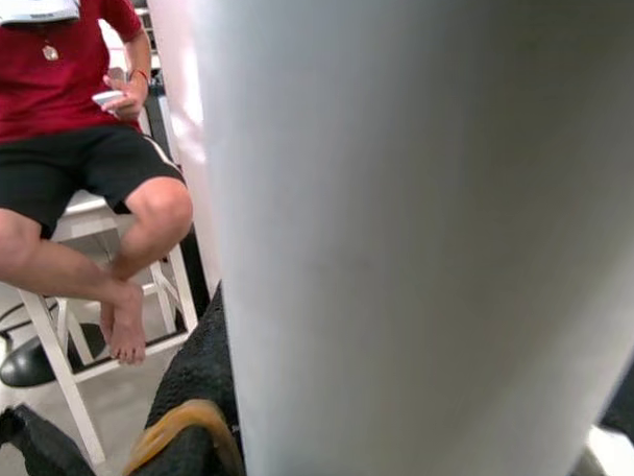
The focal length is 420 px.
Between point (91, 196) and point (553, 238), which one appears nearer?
point (553, 238)

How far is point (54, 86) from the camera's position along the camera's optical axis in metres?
0.932

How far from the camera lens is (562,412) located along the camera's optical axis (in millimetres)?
58

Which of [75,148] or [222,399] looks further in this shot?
[75,148]

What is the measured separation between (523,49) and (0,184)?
1.036m

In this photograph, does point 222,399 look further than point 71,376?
No

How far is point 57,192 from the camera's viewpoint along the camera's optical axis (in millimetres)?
905

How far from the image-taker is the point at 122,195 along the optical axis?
0.947 metres

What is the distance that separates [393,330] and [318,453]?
25 millimetres

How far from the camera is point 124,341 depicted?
1045 mm

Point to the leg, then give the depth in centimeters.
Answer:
[417,238], 4.6 centimeters

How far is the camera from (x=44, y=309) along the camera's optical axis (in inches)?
36.04

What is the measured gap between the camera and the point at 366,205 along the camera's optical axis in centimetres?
4.6

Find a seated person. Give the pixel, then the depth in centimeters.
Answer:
(74, 163), 95.9 centimeters

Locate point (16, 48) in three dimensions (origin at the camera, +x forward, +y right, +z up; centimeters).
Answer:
(87.6, -64.1, 40.3)

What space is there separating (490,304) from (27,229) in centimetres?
95.9

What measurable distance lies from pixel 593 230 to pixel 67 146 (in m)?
1.105

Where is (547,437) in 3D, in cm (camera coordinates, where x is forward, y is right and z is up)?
(6.0, 3.3, -2.9)

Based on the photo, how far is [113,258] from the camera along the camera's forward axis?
3.203 ft
